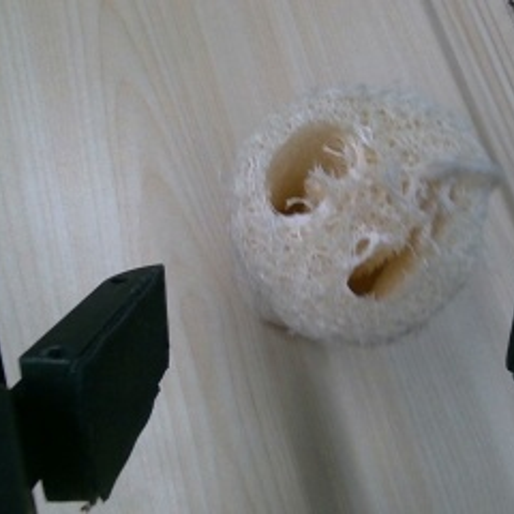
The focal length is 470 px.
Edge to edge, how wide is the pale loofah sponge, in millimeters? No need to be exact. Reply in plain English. From the image, the width of the pale loofah sponge is estimated at 59 millimetres.
